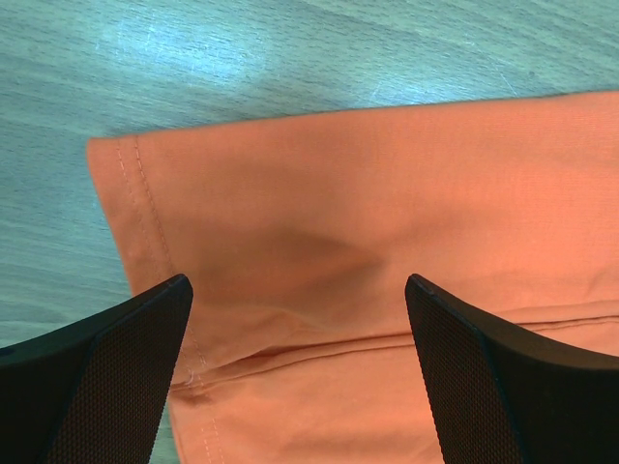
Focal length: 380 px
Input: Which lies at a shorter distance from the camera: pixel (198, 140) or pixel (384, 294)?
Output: pixel (198, 140)
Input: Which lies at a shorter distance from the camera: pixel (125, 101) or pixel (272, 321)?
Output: pixel (125, 101)
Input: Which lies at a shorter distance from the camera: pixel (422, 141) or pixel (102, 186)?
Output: pixel (102, 186)
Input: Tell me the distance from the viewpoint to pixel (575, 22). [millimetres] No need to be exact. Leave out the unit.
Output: 153
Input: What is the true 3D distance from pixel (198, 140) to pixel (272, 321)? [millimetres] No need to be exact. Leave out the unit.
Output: 85
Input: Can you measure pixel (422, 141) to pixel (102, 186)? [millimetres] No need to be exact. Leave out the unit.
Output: 126
